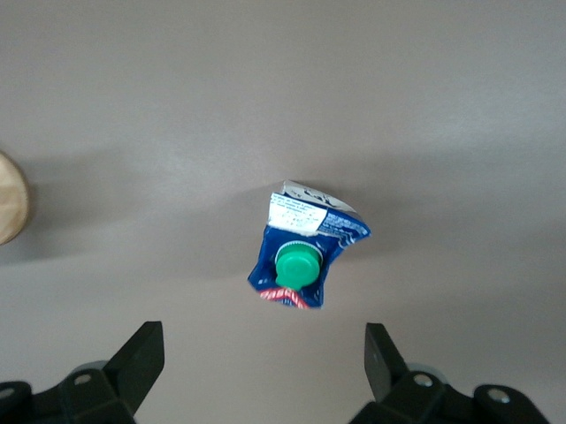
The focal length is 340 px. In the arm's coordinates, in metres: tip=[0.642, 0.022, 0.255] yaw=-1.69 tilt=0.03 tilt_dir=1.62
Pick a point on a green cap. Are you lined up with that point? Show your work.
Green cap: at (295, 265)
Spot straight below the gripper: (275, 288)
Error right in the image ≈ 0.016 m
Error up in the image ≈ 0.021 m
Image right, in the arm's axes = (cos(yaw), sin(yaw)) = (cos(-1.69), sin(-1.69)) = (-0.119, -0.993)
Image up, in the arm's axes = (-sin(yaw), cos(yaw)) = (0.993, -0.119)
Move = error right × image right + error up × image up = 0.016 × (-0.119, -0.993) + 0.021 × (0.993, -0.119) = (0.019, -0.018) m
Goal = tip + move = (0.642, 0.022) + (0.019, -0.018) = (0.661, 0.004) m
Distance to move = √(0.019² + (-0.018)²) = 0.026 m
Lined up (within 0.02 m)? 0.026 ≥ 0.02, so no
